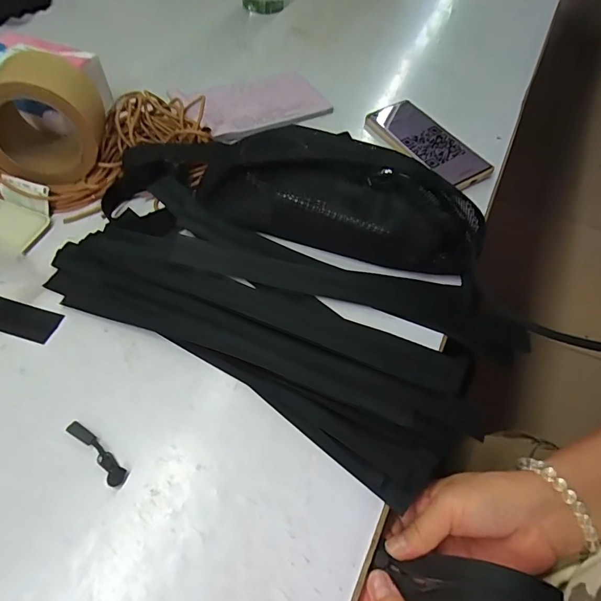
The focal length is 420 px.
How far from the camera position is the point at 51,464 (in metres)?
0.31

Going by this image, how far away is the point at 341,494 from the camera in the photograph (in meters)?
0.31

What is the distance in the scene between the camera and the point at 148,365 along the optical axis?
0.35 meters

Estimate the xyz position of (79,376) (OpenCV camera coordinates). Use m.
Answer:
(-0.182, 0.062, 0.346)

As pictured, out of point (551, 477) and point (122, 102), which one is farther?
point (122, 102)

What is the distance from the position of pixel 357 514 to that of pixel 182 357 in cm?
18.6

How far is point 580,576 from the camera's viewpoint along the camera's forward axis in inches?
10.36

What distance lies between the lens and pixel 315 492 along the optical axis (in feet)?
1.02

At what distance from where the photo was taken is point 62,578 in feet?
0.89

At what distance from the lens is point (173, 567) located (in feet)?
0.91

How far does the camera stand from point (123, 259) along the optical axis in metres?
0.39

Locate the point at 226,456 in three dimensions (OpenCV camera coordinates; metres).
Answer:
(-0.056, 0.119, 0.320)

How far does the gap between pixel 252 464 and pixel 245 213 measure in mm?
236

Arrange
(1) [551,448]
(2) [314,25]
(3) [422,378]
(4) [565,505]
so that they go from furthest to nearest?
(2) [314,25], (1) [551,448], (3) [422,378], (4) [565,505]

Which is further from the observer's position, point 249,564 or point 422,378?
point 422,378

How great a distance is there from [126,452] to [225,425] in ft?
0.24

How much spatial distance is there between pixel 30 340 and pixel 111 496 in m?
0.15

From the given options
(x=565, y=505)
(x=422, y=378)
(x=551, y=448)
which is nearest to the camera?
(x=565, y=505)

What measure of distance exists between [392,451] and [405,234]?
0.649 feet

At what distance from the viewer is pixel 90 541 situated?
0.28 m

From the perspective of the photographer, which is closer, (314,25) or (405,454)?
(405,454)

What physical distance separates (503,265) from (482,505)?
187.1 centimetres

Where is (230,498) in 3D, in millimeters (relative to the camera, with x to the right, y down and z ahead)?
(-51, 143, 304)
